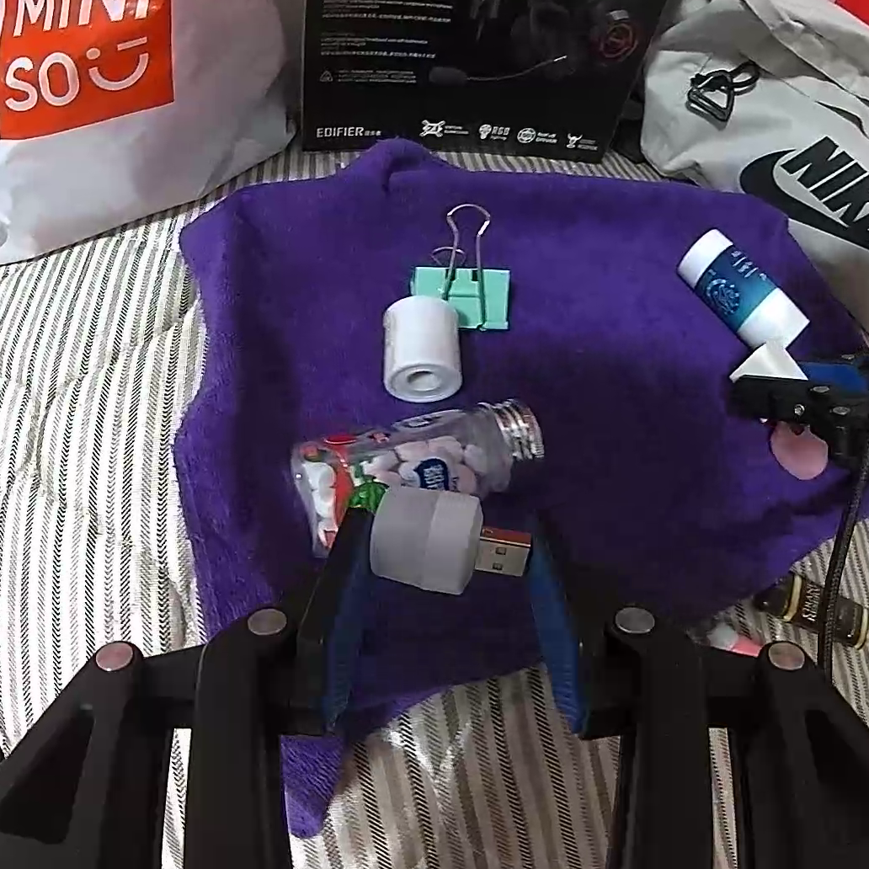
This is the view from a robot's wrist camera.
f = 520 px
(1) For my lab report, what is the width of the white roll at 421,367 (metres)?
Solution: about 0.027 meters
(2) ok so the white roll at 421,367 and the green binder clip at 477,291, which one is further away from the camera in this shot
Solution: the green binder clip
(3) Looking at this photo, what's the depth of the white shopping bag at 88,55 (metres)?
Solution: about 0.131 meters
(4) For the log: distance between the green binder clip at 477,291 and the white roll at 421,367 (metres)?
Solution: about 0.054 meters
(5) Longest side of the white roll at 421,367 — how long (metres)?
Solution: about 0.041 meters
